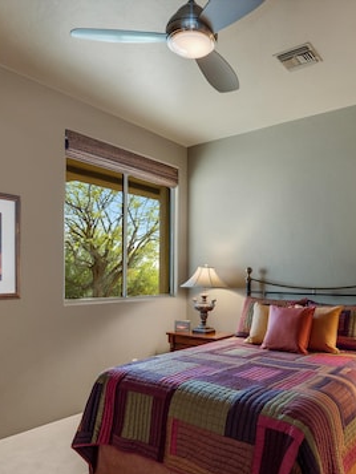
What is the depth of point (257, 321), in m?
3.363
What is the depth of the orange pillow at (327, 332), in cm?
306.6
